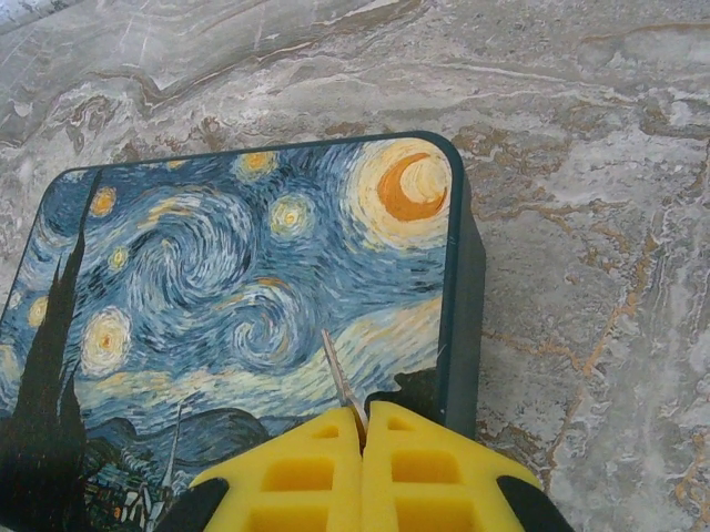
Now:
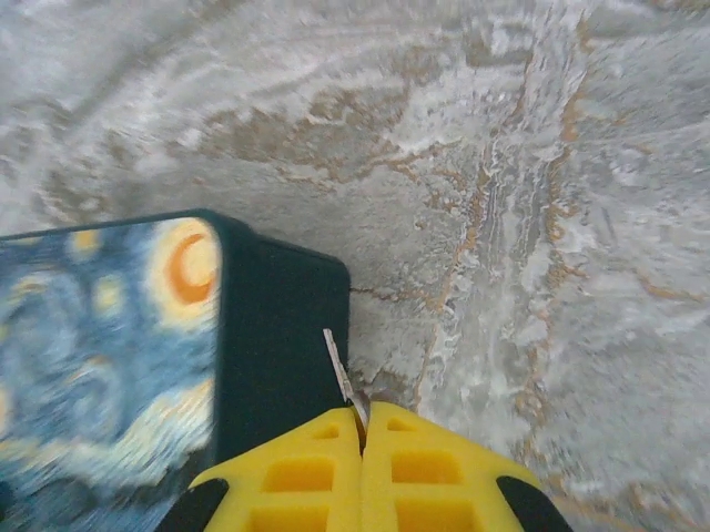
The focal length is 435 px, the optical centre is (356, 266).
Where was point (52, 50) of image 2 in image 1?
[154, 29]
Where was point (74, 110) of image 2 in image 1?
[169, 91]
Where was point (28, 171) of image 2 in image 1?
[100, 141]
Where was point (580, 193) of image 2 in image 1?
out of view
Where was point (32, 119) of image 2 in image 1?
[117, 91]
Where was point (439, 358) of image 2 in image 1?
[582, 424]
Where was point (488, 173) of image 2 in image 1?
[656, 241]
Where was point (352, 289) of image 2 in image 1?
[483, 333]
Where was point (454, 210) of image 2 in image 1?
[613, 271]
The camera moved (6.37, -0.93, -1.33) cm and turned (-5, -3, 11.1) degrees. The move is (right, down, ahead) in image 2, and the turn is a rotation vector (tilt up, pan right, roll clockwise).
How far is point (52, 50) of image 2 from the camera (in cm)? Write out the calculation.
In image 1: (154, 29)
Lens distortion: small
Corrected for the turn = (154, 29) rotated by (5, 3, -11.1) degrees = (126, 28)
Shift in x = 126 − 52 = 74 px
Pixels from centre = 126 − 356 = -230 px
Depth = (focal length × move right − pixels from centre × move ahead) ÷ shift = (435 × 6.37 − (-230) × (-1.33)) ÷ 74 = (2770.95 − 305.9) ÷ 74 = 2465.05 ÷ 74 = 33.3 cm
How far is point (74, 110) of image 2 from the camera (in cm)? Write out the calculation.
In image 1: (169, 91)
Lens distortion: small
Corrected for the turn = (169, 91) rotated by (5, 3, -11.1) degrees = (155, 88)
Shift in x = 155 − 74 = 81 px
Pixels from centre = 155 − 356 = -201 px
Depth = (focal length × move right − pixels from centre × move ahead) ÷ shift = (435 × 6.37 − (-201) × (-1.33)) ÷ 81 = (2770.95 − 267.33) ÷ 81 = 2503.62 ÷ 81 = 30.9 cm
